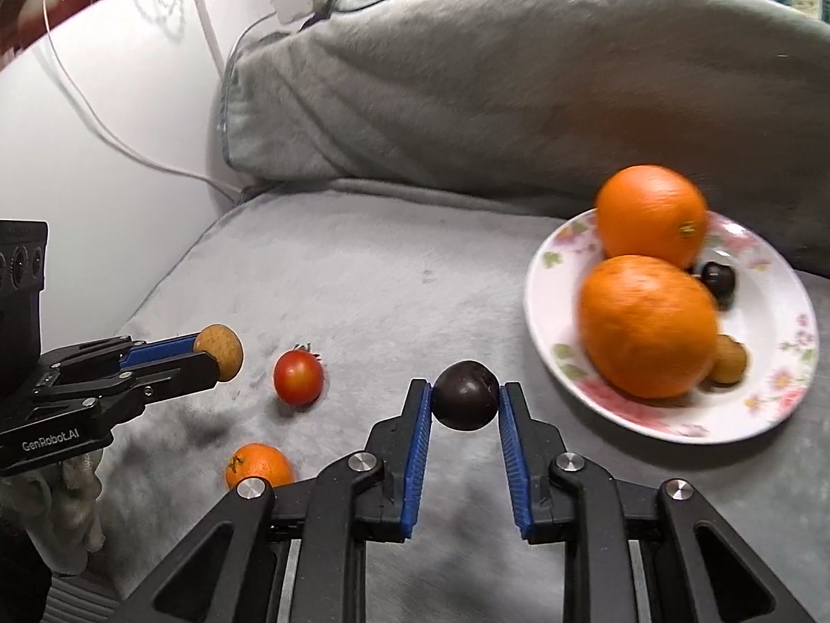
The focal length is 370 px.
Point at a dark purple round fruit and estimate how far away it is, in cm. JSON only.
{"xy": [465, 403], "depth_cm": 11.1}
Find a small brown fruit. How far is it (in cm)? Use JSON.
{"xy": [729, 360], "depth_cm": 14.5}
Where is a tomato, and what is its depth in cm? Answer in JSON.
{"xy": [298, 377], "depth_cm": 19.2}
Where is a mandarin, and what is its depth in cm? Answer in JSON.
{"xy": [259, 466], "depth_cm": 14.6}
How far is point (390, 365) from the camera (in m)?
0.213
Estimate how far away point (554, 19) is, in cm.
17.2
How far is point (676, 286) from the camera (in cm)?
13.0
